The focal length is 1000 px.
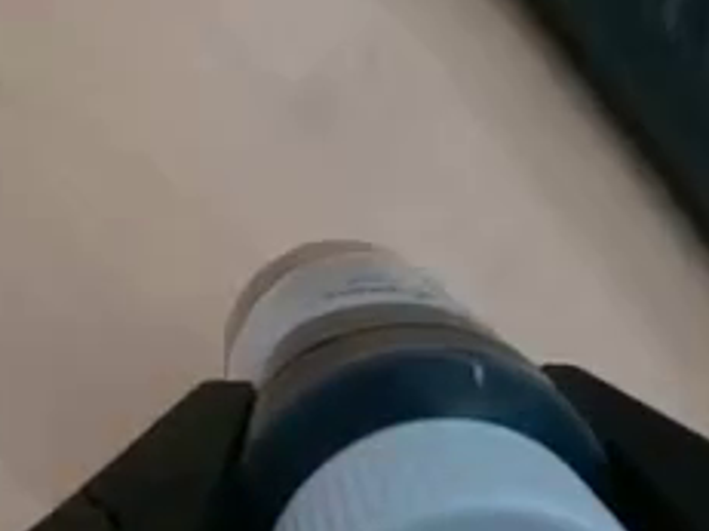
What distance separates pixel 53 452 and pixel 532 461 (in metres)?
0.144

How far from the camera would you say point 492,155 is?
22.0 centimetres

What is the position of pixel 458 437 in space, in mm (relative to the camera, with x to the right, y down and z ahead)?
(7, 12, 71)

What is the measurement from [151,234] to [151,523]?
0.138 metres

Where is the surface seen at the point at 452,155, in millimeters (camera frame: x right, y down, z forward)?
(21, -24, 218)

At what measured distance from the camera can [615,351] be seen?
0.223 m

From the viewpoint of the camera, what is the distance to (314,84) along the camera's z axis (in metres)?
0.212

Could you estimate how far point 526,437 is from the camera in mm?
76

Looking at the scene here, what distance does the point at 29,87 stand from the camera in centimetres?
19.7

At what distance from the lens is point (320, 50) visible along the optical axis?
21.3cm

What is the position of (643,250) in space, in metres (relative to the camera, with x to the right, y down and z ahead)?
(0.065, -0.004, 0.227)

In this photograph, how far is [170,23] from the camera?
20.5 cm

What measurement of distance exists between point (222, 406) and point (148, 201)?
0.383 feet

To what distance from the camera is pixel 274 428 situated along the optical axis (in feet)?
0.254

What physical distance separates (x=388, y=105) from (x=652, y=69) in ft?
0.195

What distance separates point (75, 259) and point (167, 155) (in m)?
0.028

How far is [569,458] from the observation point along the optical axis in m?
0.078

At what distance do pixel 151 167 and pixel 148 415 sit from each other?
51 mm
